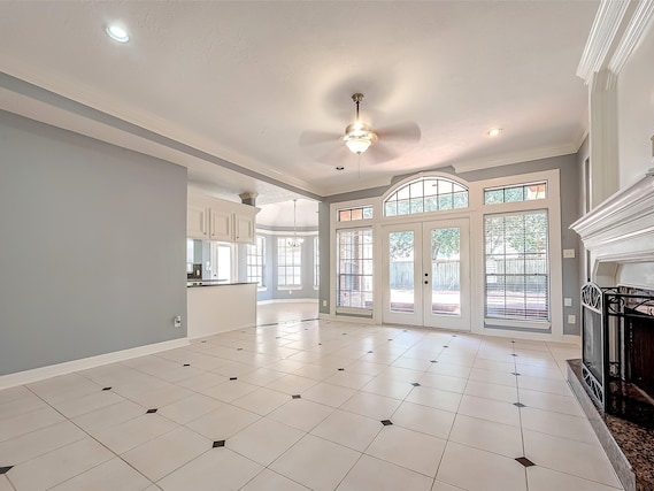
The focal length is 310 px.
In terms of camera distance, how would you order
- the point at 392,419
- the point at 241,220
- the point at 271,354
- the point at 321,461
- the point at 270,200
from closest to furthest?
1. the point at 321,461
2. the point at 392,419
3. the point at 271,354
4. the point at 241,220
5. the point at 270,200

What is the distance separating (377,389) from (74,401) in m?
2.86

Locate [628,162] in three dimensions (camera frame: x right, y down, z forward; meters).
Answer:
(2.40, -0.66, 2.57)

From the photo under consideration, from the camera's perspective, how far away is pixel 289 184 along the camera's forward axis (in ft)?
20.7

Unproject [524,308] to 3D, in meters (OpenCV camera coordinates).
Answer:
(3.23, 1.04, 5.20)

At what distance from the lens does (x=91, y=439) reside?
2127 mm

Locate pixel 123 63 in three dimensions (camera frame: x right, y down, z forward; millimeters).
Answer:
(-1866, -1662, 2707)

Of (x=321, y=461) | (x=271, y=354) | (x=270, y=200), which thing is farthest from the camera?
(x=270, y=200)

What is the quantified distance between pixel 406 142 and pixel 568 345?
12.8 ft

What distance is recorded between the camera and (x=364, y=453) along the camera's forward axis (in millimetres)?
2039

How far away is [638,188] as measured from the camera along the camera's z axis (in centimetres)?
175

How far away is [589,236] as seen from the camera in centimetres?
303

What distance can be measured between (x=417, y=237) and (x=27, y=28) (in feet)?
19.2

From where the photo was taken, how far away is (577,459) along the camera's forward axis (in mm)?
2039

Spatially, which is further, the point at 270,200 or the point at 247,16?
the point at 270,200

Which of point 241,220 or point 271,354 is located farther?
point 241,220

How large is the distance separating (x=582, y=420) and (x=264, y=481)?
8.22 feet

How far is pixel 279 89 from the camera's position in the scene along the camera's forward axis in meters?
3.17

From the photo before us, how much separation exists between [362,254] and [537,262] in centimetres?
315

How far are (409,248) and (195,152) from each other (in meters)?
4.28

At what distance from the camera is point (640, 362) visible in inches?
98.6

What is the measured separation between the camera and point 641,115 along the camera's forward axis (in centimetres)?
229

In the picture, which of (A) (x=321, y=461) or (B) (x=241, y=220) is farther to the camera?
(B) (x=241, y=220)
